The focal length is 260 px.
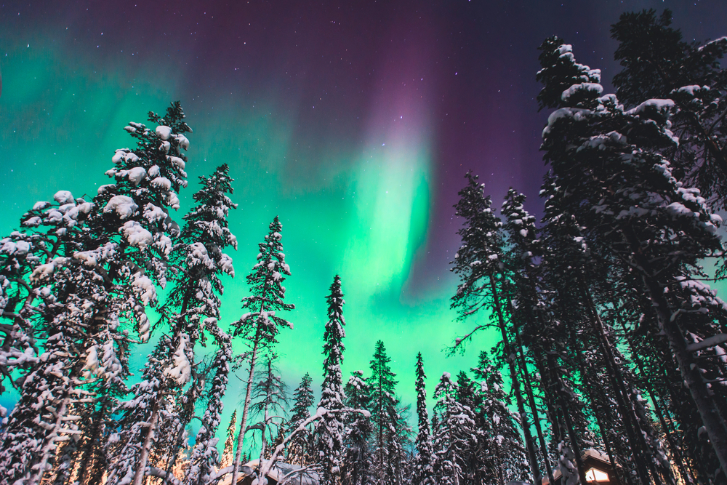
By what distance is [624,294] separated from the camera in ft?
28.2

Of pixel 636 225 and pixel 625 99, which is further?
pixel 625 99

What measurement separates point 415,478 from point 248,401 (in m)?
22.1

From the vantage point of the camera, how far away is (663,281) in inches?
322

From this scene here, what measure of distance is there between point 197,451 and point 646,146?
30.5 meters

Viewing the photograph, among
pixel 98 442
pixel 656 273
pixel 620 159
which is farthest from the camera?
pixel 98 442

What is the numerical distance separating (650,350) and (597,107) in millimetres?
8044

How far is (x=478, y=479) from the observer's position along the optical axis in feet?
70.6

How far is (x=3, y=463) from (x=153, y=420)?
4.15 meters

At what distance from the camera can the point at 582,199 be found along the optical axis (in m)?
9.05

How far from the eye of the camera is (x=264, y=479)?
7.11 m

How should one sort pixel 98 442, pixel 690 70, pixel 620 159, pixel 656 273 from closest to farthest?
pixel 656 273 → pixel 620 159 → pixel 690 70 → pixel 98 442

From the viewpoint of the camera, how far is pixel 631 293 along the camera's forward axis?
894 cm

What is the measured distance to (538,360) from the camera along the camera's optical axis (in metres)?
12.3

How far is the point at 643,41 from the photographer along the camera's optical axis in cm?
990

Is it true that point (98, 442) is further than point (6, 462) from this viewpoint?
Yes

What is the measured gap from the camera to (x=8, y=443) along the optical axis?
360 inches

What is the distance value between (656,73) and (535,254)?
8997 millimetres

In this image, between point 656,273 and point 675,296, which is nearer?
point 656,273

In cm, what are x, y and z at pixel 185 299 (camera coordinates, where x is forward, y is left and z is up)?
(1252, 846, -273)

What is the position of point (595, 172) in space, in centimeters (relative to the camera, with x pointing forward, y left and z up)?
(869, -765, 230)

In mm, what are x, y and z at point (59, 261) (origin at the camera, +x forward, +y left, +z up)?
(7781, 8977, -559)

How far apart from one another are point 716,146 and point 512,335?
10.1m
